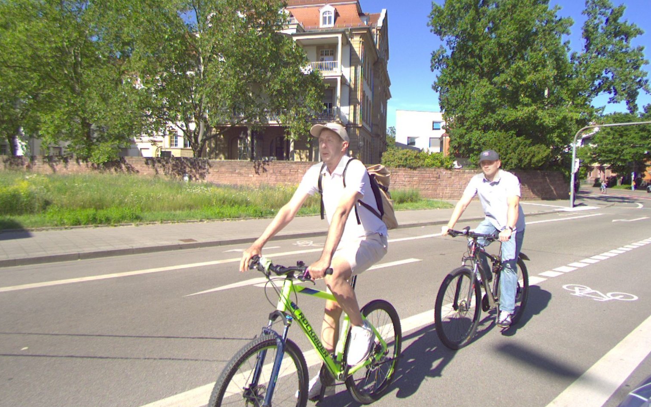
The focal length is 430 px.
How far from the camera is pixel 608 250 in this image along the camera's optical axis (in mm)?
10201

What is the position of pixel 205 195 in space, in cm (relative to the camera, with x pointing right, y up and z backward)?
(-425, 26, -1482)

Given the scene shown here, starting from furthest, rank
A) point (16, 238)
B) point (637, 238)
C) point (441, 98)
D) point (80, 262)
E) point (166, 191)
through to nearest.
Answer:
point (441, 98) > point (166, 191) > point (637, 238) > point (16, 238) > point (80, 262)

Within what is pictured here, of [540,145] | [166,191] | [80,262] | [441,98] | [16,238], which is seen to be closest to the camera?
[80,262]

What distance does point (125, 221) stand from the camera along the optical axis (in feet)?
36.9

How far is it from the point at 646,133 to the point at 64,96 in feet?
291

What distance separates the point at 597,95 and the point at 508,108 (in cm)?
701

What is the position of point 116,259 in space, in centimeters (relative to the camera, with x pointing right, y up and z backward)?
(-392, -100, -780)

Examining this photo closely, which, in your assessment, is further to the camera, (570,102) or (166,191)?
(570,102)

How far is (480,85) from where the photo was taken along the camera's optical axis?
3313cm

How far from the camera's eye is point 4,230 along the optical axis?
9.27 m

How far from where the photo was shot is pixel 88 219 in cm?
1063

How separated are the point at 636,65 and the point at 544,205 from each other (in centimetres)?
1459

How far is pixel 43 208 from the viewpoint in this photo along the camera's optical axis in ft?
37.0

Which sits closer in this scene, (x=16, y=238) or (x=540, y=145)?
(x=16, y=238)

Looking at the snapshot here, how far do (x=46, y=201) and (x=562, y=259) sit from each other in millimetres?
12874

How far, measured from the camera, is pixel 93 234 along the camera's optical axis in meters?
9.46

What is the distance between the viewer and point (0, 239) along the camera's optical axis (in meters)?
8.42

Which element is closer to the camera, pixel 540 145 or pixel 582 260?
pixel 582 260

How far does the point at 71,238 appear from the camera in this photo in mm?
8991

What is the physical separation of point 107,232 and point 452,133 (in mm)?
57679

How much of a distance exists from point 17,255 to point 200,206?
24.0ft

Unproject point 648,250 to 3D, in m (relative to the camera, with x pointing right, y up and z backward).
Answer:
(7.56, -1.03, -10.55)
